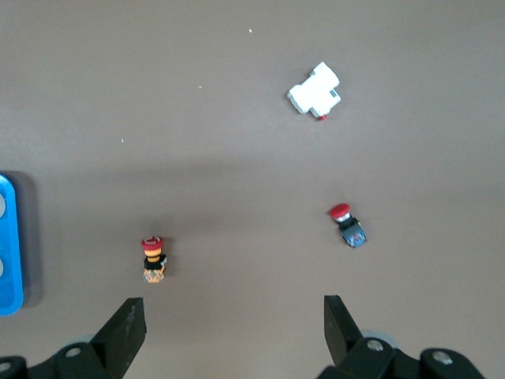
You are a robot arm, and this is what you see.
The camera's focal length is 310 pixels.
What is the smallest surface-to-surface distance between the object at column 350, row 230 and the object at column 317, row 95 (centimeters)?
15.7
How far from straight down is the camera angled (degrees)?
9
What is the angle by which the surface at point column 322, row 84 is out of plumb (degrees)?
89
